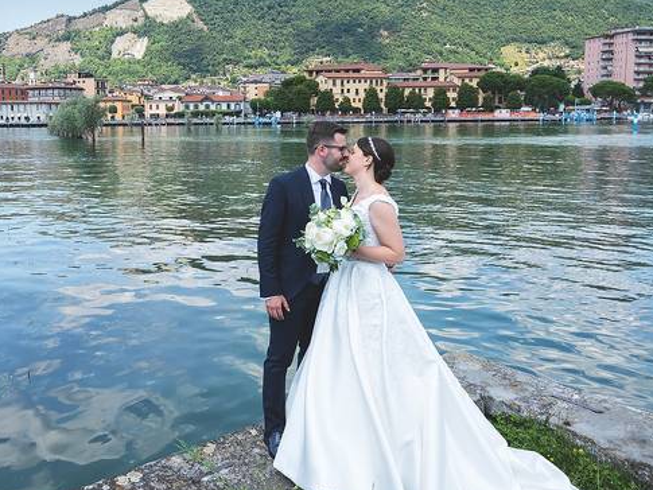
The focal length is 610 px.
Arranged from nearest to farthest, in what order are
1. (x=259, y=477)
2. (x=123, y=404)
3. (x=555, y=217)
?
1. (x=259, y=477)
2. (x=123, y=404)
3. (x=555, y=217)

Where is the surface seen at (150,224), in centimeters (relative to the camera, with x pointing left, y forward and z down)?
(616, 2055, -74)

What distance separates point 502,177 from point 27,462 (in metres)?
34.1

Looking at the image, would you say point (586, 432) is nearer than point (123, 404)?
Yes

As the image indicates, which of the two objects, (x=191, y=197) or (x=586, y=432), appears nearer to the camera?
(x=586, y=432)

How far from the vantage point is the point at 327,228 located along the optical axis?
4.50 meters

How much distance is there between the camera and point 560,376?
9061 mm

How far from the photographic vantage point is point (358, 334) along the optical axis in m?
4.69

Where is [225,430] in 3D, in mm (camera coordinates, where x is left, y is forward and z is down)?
(1184, 7093, 2085)

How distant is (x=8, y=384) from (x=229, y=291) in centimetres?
527

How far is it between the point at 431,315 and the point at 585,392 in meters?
5.38

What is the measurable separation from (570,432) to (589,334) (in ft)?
19.4

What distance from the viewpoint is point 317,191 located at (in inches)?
205

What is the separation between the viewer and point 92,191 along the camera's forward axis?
29.8 meters

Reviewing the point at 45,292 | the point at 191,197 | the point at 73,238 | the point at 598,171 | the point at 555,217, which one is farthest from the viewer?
the point at 598,171

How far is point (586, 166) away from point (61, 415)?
137ft

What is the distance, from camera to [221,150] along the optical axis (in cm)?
6525

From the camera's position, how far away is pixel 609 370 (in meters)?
9.32

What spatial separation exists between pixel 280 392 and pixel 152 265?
1015 cm

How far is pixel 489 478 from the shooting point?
4424 millimetres

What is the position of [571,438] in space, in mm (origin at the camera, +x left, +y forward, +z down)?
(-1905, 5313, 1504)

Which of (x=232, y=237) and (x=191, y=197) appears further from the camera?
(x=191, y=197)

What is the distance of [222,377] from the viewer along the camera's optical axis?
8.50 meters
